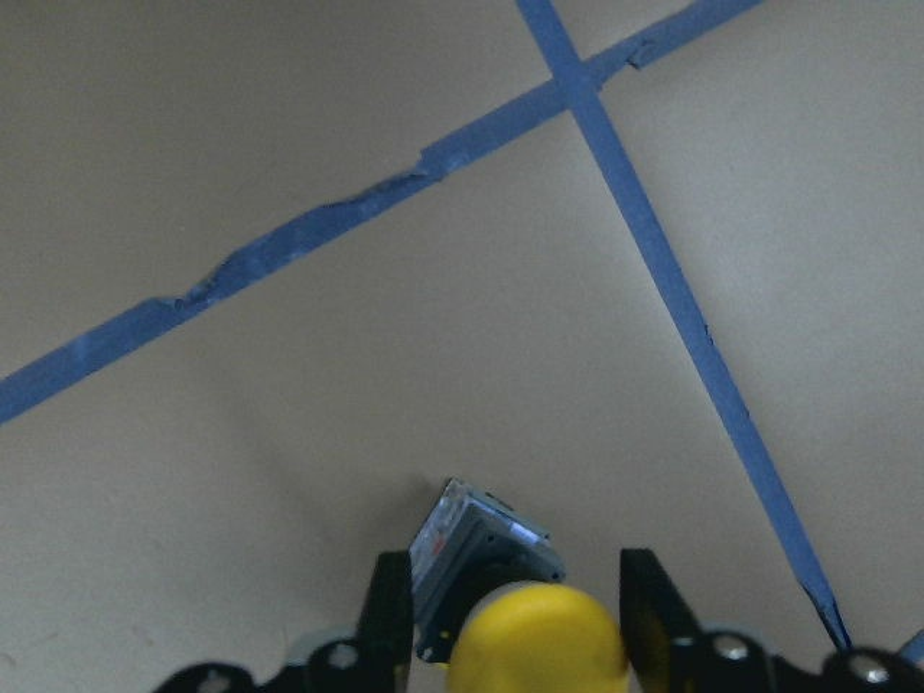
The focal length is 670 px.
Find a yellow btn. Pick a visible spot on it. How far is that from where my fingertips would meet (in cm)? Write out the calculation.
Where the fingertips would meet: at (514, 588), depth ≈ 16.0 cm
Yellow btn: at (537, 644), depth ≈ 13.4 cm
Ahead = object depth - fingertip depth = 13.4 - 16.0 = -2.6 cm
Right of the fingertips ≈ 0.3 cm
Down from the fingertips ≈ 0.2 cm
Distance = sqrt(ahead^2 + right^2 + down^2) = sqrt((-2.6)^2 + 0.3^2 + 0.2^2) = 2.6 cm
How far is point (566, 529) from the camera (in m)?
0.215
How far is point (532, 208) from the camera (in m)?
0.203
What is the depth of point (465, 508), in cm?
18.5
